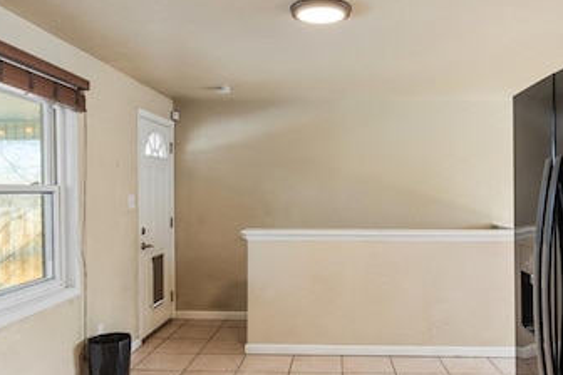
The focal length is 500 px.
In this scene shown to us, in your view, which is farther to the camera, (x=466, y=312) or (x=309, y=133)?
(x=309, y=133)

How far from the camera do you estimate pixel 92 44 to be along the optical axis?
11.0ft

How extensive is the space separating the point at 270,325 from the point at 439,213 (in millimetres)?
2264

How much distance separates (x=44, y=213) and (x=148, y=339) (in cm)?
184

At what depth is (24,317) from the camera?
9.22 ft

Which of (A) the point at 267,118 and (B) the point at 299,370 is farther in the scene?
(A) the point at 267,118

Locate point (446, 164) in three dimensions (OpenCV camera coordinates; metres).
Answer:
(1.79, -0.24, 5.22)

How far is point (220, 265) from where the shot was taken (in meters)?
5.34

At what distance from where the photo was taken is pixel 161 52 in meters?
3.54

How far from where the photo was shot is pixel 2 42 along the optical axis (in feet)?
8.58

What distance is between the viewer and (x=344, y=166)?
17.4 ft

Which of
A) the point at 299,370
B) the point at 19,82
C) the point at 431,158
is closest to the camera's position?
the point at 19,82

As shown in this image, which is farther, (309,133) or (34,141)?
(309,133)

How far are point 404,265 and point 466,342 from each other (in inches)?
32.4

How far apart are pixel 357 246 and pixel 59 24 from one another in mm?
2567

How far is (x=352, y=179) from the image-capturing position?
5.30m

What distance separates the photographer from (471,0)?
246cm

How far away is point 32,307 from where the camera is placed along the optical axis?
289 cm

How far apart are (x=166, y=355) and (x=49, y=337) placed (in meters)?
1.28

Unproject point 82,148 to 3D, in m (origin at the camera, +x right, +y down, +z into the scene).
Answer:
(-1.30, -0.25, 3.47)

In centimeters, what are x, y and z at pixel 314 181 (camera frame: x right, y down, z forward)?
(37, -5, 533)

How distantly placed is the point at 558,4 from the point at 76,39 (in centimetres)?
279

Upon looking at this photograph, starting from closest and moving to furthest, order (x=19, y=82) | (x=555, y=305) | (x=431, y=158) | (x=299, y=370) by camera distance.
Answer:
(x=555, y=305), (x=19, y=82), (x=299, y=370), (x=431, y=158)
